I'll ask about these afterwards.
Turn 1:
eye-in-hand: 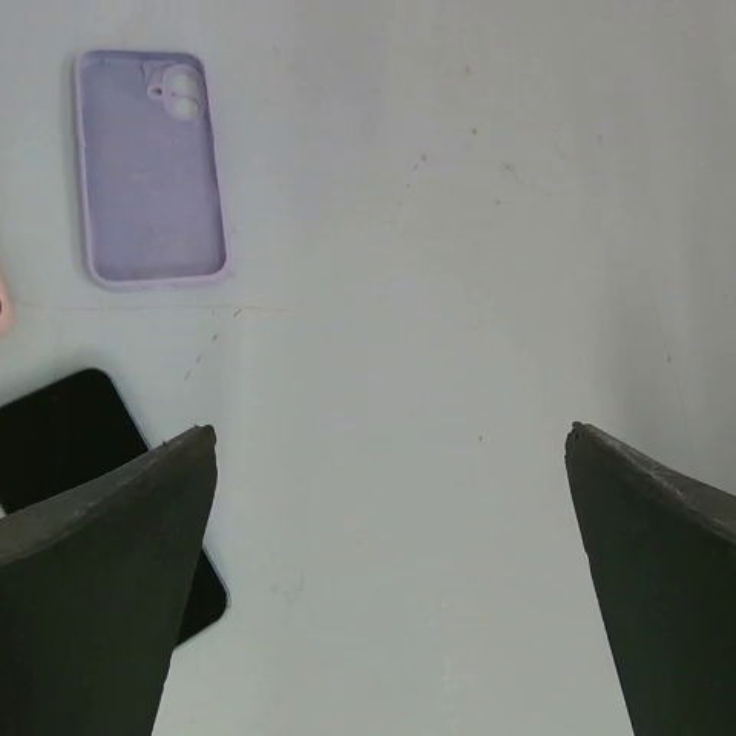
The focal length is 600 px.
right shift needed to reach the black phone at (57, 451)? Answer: no
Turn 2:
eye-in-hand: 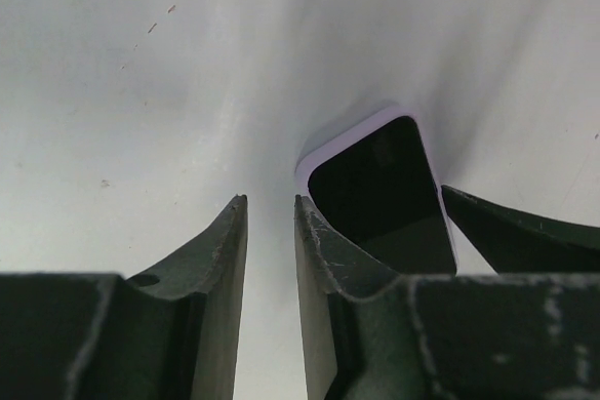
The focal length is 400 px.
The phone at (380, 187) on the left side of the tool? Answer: no
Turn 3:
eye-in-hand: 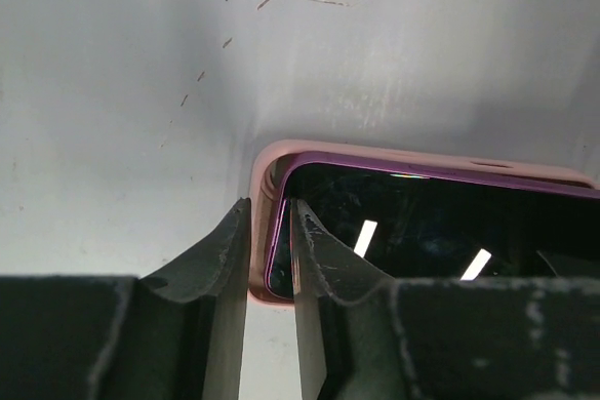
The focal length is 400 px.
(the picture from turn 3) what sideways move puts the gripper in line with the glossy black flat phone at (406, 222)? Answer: right: 0.056 m
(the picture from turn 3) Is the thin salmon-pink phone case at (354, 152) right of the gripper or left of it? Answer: right
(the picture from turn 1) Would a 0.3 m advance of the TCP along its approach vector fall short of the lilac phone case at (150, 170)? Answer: no
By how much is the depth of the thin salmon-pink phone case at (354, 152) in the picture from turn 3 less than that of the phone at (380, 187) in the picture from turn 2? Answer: 0.061 m
